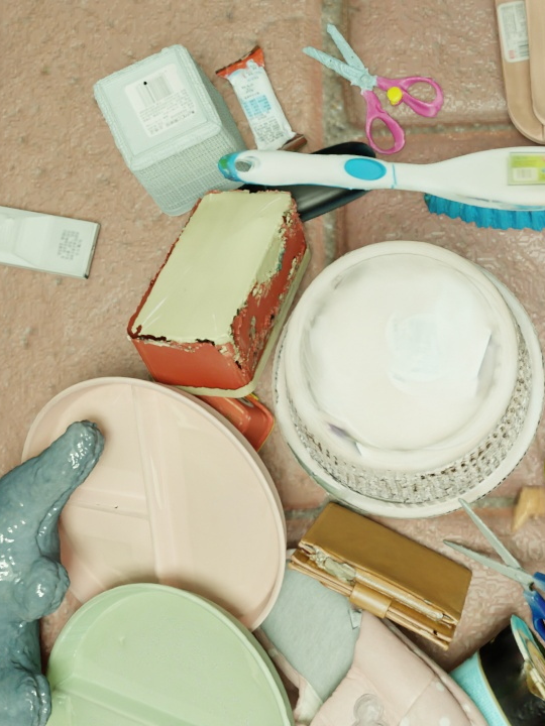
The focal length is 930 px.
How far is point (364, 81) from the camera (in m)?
0.79
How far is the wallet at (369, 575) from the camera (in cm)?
70.4
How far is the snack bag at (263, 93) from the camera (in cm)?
78.7
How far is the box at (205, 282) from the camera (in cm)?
70.1
